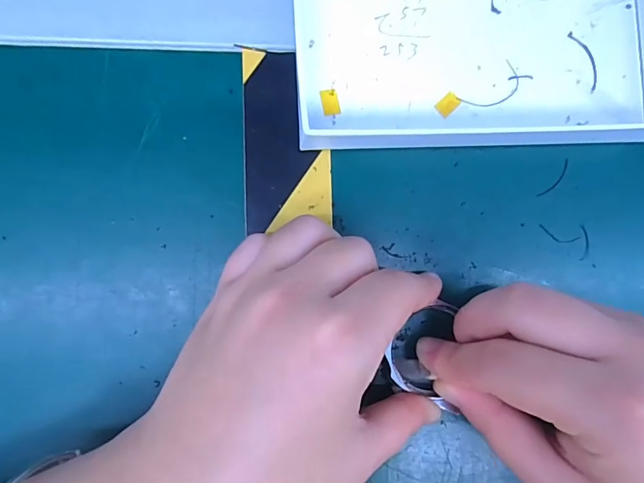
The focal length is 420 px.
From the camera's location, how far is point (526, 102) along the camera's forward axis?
0.201 m

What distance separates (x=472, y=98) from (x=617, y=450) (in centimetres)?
15.0

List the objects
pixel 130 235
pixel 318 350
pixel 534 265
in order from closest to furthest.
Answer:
1. pixel 318 350
2. pixel 130 235
3. pixel 534 265

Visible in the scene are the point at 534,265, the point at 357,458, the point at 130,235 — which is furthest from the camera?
the point at 534,265

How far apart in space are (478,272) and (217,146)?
134 millimetres

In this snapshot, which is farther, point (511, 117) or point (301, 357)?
point (511, 117)

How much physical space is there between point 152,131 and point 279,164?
0.058m

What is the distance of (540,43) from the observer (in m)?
0.203

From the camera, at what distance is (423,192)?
198 millimetres

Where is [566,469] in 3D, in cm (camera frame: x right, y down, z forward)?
(8.5, 7.9, 14.6)

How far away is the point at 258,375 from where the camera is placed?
125mm

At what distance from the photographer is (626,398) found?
0.123 meters

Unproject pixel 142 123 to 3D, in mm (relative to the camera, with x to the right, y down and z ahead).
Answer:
(-79, -52, 185)

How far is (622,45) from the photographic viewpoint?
209mm

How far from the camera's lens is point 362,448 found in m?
0.146

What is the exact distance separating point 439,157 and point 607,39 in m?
0.104

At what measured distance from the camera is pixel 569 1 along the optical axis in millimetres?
205

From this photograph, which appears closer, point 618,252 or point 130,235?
point 130,235

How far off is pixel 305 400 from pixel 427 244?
104mm

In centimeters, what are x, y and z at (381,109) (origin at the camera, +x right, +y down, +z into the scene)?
(2.7, -6.1, 19.3)

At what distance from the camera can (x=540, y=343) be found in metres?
0.147

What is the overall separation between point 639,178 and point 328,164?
155 mm
